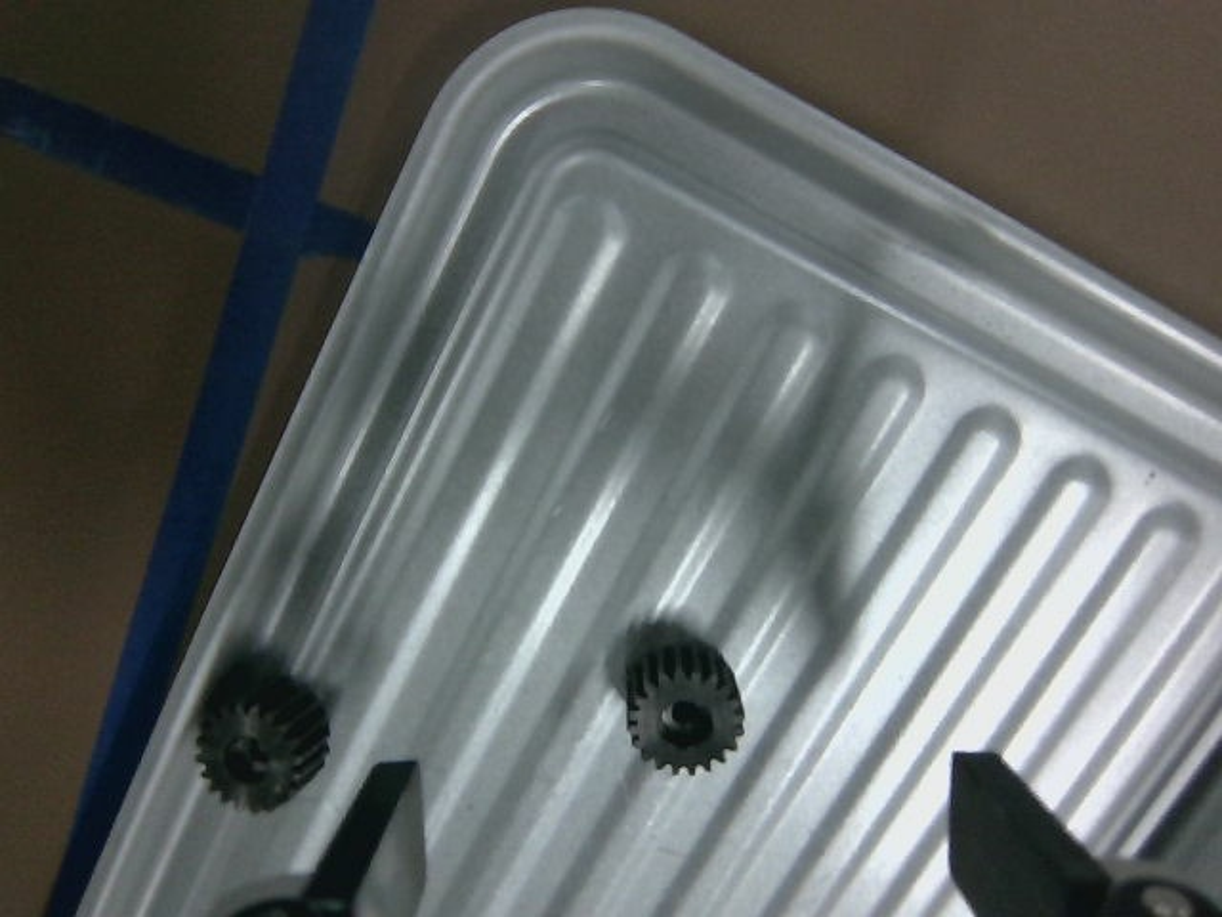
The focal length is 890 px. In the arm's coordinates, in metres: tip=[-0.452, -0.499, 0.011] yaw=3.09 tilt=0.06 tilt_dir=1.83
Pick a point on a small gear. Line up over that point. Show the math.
Small gear: at (684, 705)
Where the gripper would land: (679, 774)
Gap right in the image ≈ 0.001 m
Gap up in the image ≈ 0.011 m
Image right, in the arm's axes = (cos(yaw), sin(yaw)) = (cos(3.09), sin(3.09)) = (-0.999, 0.052)
Image up, in the arm's axes = (-sin(yaw), cos(yaw)) = (-0.052, -0.999)
Move = gap right · image right + gap up · image up = 0.001 · (-0.999, 0.052) + 0.011 · (-0.052, -0.999) = (-0.002, -0.011) m
Target = tip + move = (-0.452, -0.499) + (-0.002, -0.011) = (-0.454, -0.510) m
Length of the move = √((-0.002)² + (-0.011)²) = 0.011 m
Lined up already (within 0.02 m)? 0.011 < 0.02, so yes
